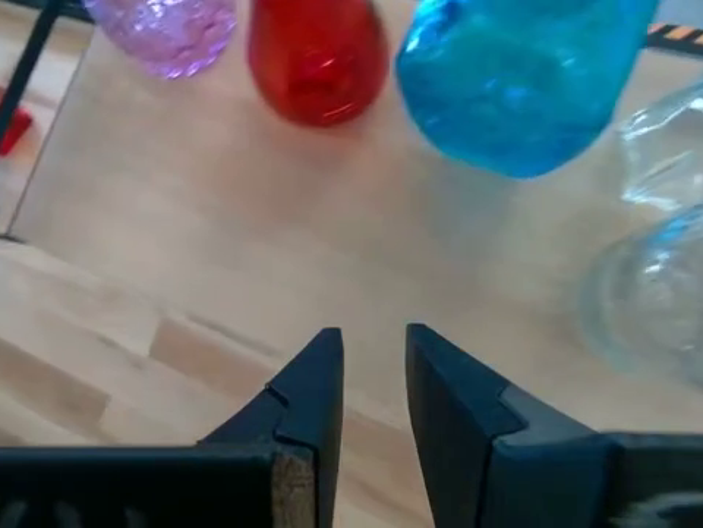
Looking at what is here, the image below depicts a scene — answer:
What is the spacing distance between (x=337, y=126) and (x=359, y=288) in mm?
84

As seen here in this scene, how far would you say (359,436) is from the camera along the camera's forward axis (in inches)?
14.44

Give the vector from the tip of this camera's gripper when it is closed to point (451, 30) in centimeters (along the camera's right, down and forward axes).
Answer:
(2.4, -8.8, 3.2)

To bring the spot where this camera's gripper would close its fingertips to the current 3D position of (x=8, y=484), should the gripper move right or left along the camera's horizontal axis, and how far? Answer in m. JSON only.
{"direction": "left", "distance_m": 0.031}

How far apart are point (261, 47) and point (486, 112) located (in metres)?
0.11

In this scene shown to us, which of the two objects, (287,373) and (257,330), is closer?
(287,373)

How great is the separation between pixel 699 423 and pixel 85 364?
1.439 ft

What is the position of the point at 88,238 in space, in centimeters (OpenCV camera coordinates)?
(-15.1, -1.5, 26.4)

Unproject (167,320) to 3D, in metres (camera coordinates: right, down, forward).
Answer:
(-0.161, 0.049, 0.407)

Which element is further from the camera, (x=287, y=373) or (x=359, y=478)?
(x=359, y=478)

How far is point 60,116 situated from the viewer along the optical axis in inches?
10.96

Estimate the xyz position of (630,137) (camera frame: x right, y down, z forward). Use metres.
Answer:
(0.127, -0.058, 0.221)

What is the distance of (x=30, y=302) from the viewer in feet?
1.42

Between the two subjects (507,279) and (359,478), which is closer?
(507,279)

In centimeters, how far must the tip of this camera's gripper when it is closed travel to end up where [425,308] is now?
12.1

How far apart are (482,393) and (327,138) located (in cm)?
19.6

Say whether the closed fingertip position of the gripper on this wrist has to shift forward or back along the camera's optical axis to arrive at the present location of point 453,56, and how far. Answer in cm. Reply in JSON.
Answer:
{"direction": "forward", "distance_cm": 3.5}

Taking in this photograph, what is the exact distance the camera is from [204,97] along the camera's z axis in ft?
0.86

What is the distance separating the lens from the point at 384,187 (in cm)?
23.8

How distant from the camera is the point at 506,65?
5.49 inches

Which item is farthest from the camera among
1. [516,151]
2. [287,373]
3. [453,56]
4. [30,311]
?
[30,311]

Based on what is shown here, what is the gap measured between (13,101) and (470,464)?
0.954 feet

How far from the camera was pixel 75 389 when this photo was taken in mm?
413

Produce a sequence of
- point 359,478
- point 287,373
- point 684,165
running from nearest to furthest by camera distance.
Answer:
point 287,373, point 684,165, point 359,478

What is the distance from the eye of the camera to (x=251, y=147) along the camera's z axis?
0.25 metres

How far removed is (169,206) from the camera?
25.8cm
